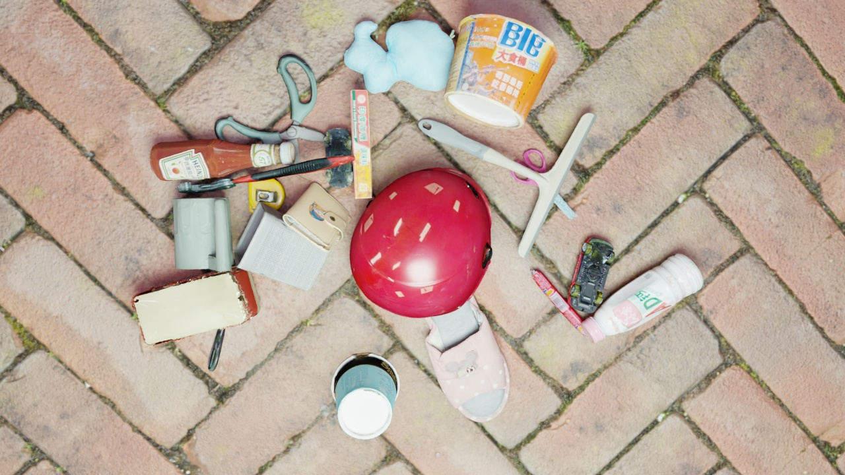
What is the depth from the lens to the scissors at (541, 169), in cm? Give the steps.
Edges: (511, 171), (575, 217)
True span parallel to the image plane ≈ 12.5 cm
Span in the image = sqrt((575 - 511)^2 + (217 - 171)^2) = 79 px
Focal length ≈ 610 px
Distance from the camera = focal length * true span / span in the image = 610 * 12.5 / 79 = 96.5 cm
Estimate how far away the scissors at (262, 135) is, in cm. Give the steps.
Edges: (220, 138), (301, 58)
True span parallel to the image plane ≈ 17.4 cm
Span in the image = sqrt((301 - 220)^2 + (138 - 58)^2) = 114 px
Distance from the camera = focal length * true span / span in the image = 610 * 17.4 / 114 = 93.1 cm
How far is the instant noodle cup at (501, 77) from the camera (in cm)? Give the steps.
Edges: (513, 18), (483, 124)
True span parallel to the image plane ≈ 15.6 cm
Span in the image = sqrt((513 - 483)^2 + (124 - 18)^2) = 110 px
Distance from the camera = focal length * true span / span in the image = 610 * 15.6 / 110 = 86.5 cm
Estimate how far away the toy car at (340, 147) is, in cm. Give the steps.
Edges: (337, 127), (340, 188)
True span parallel to the image plane ≈ 9.3 cm
Span in the image = sqrt((340 - 337)^2 + (188 - 127)^2) = 61 px
Distance from the camera = focal length * true span / span in the image = 610 * 9.3 / 61 = 93.0 cm
